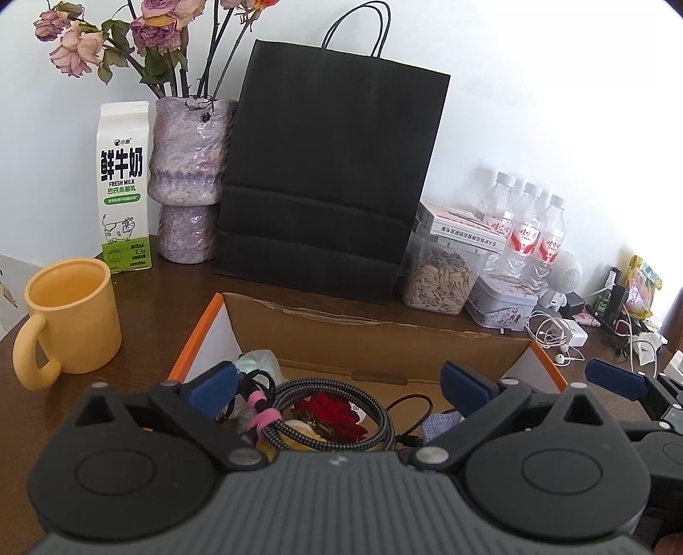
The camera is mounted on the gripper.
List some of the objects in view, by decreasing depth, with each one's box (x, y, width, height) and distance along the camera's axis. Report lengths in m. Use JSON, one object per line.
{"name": "clear plastic bottle", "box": [522, 195, 44, 96], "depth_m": 0.473}
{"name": "clear plastic bottle", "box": [496, 182, 47, 96], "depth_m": 0.471}
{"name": "clear plastic bottle", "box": [475, 172, 41, 101], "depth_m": 0.470}
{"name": "clear plastic jar", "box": [403, 230, 89, 85], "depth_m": 0.426}
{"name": "black paper bag", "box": [216, 18, 233, 284], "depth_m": 0.366}
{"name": "cardboard box", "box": [416, 201, 90, 53], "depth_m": 0.340}
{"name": "flower vase", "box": [148, 97, 89, 167], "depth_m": 0.338}
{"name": "cardboard box", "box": [169, 293, 397, 140], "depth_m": 0.301}
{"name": "milk carton", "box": [96, 101, 55, 171], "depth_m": 0.301}
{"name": "coiled black cable", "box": [386, 394, 48, 53], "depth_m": 0.218}
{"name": "coiled black cable", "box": [263, 378, 133, 73], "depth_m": 0.201}
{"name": "red fabric flower", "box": [294, 392, 74, 51], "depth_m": 0.199}
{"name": "coiled black cable", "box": [243, 369, 34, 37], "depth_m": 0.188}

